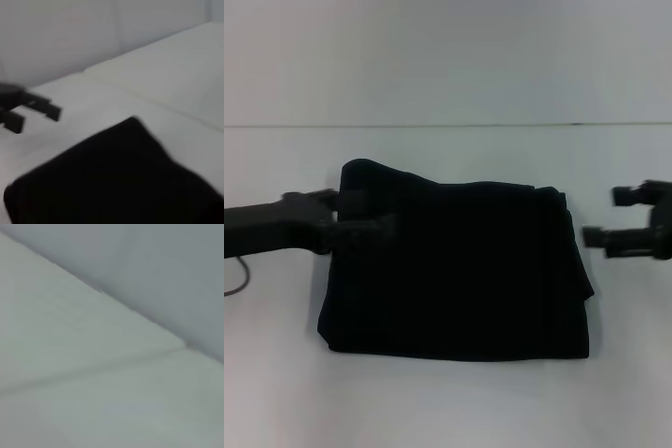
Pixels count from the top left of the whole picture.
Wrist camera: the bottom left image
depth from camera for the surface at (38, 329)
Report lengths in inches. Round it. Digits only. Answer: 29
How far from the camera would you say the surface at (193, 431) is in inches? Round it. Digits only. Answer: 26
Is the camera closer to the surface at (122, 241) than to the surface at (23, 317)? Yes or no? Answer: No.
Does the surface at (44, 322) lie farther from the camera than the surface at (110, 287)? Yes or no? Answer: No.
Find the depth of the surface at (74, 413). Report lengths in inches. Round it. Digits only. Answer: 23
